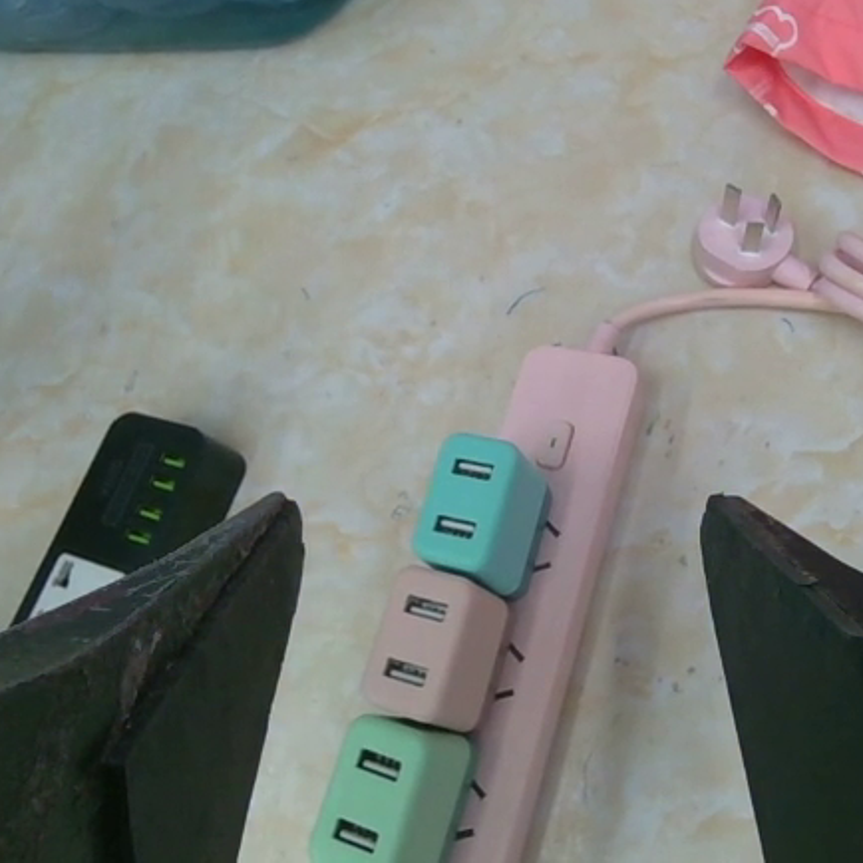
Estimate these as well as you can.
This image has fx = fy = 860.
Numbering them 1 and 2 from the left in this photo, which gets number 1, the pink power strip located at column 573, row 416 or the pink plug?

the pink power strip

Looking through the camera, which side of the pink plug does the black power strip located at column 162, row 480 not sit on, left or right?

right

Which direction, left or right, is a sideways-moving arm going if it passes over the pink power strip located at column 573, row 416 before the black power strip located at column 162, row 480?

left

